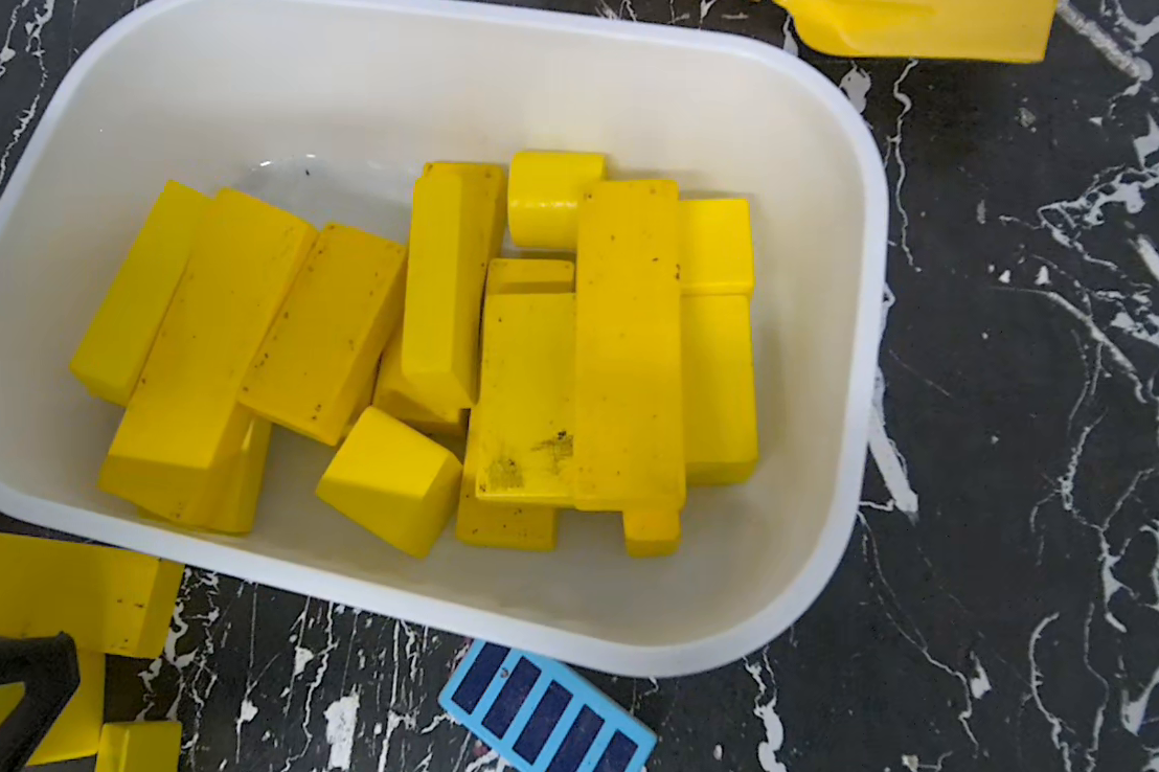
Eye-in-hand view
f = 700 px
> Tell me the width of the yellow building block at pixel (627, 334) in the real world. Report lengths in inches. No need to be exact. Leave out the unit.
1
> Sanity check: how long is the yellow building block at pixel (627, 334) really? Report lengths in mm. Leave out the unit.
91
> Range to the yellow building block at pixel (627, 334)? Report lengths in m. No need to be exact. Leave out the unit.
0.20
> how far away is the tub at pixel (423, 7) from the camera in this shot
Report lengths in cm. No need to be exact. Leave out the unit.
21
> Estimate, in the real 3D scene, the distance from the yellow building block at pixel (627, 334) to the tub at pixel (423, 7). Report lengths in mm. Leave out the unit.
112
